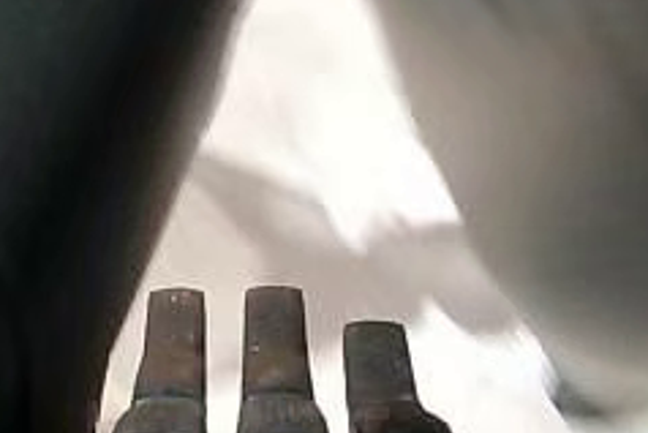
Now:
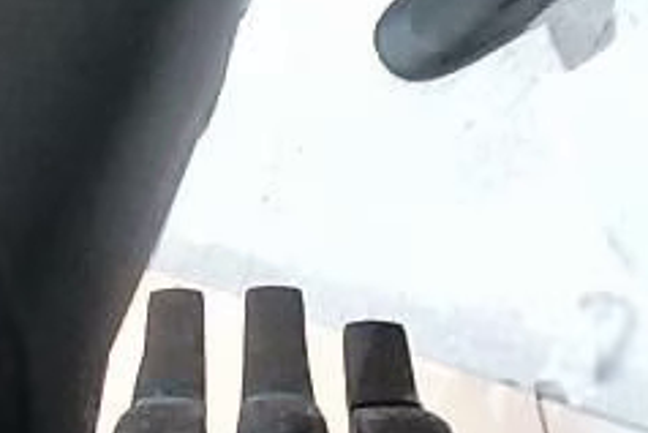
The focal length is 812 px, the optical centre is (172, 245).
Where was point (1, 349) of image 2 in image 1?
on the gripper
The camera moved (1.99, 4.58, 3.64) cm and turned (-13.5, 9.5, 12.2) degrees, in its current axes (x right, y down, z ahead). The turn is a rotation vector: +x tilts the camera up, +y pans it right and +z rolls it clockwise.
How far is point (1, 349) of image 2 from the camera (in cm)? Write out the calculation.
Match in image 1: it moves with the camera, so can't triangulate
Depth ≈ 5.2 cm
